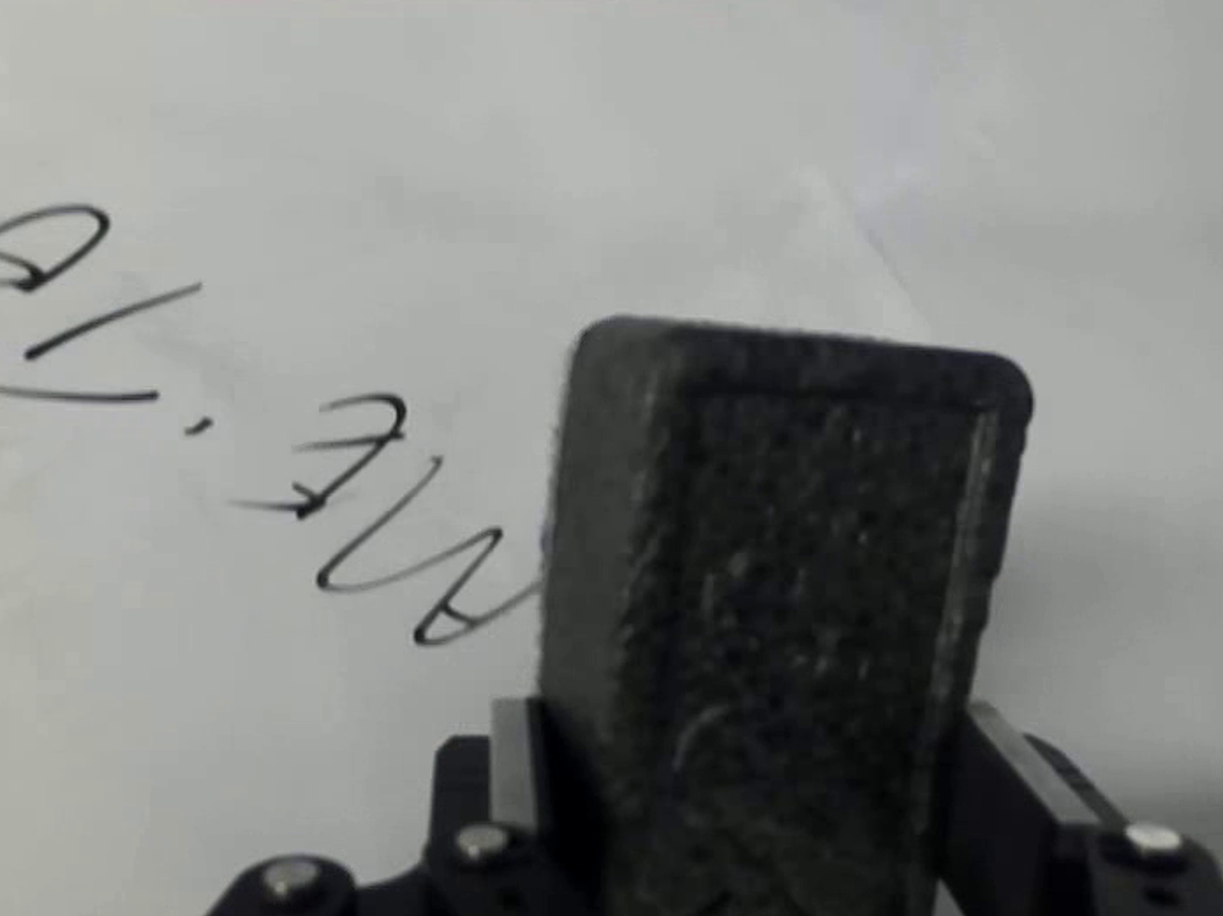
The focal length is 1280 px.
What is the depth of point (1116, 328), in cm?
32.1
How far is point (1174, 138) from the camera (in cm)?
35.5
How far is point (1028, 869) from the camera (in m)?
0.138
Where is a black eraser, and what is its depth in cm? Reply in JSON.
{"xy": [786, 462], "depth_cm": 14.2}
